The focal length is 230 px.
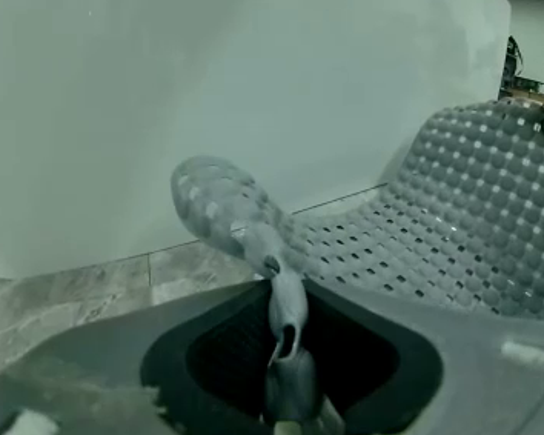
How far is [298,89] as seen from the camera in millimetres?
246

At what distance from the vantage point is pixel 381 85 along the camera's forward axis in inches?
11.87

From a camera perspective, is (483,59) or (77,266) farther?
(483,59)

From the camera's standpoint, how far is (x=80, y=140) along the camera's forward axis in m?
0.172

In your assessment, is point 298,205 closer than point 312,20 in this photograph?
No

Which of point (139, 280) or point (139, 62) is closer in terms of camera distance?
point (139, 62)

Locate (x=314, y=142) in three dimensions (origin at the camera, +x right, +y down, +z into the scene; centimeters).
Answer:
(5.9, -10.2, 30.3)

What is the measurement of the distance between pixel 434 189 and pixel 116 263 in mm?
435

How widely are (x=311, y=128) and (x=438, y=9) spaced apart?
36.7 centimetres

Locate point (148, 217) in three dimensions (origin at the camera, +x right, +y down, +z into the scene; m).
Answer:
(-0.141, 0.004, 0.253)

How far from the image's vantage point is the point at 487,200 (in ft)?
0.726

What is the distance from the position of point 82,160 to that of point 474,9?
80.8 cm

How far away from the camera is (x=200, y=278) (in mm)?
263

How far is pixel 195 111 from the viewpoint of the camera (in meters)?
0.208

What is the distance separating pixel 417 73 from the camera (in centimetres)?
32.5

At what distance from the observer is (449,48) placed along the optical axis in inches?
12.98

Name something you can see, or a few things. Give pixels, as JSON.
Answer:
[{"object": "mat", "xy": [504, 209]}]

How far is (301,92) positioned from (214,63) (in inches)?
4.45
